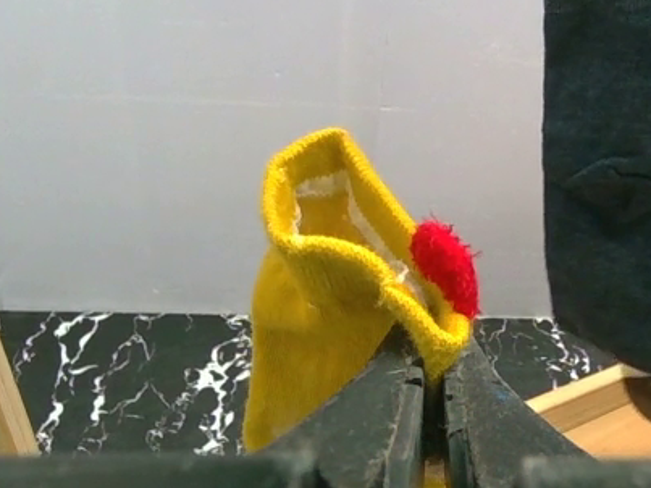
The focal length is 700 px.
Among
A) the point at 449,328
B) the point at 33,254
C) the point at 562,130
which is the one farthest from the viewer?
the point at 33,254

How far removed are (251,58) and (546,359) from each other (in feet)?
1.344

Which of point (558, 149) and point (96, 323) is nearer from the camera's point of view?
point (558, 149)

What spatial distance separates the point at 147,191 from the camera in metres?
0.688

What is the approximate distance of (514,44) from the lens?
1.960 ft

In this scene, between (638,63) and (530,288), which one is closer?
(638,63)

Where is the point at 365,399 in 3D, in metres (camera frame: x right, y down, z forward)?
(0.006, 0.022, 0.098)

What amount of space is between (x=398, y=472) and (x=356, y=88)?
57.7cm

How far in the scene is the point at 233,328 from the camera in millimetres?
735

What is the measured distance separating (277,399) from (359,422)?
2.70 inches

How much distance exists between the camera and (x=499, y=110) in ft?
2.067

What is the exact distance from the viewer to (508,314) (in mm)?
756

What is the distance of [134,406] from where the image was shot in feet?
2.138

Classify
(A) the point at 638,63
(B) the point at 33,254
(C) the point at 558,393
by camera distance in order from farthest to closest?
(B) the point at 33,254 → (C) the point at 558,393 → (A) the point at 638,63

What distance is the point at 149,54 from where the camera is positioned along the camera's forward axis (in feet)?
2.031

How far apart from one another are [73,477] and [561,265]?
0.354 metres

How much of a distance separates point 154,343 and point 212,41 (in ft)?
0.972

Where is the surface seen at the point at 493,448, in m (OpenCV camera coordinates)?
(0.019, 0.024, 0.078)

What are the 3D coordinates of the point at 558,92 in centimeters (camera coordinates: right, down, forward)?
(10.6, -6.9, 30.7)

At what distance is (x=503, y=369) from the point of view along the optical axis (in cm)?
68.7

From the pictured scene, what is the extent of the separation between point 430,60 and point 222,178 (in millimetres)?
223

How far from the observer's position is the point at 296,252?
0.127 meters

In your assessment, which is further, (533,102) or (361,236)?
(533,102)
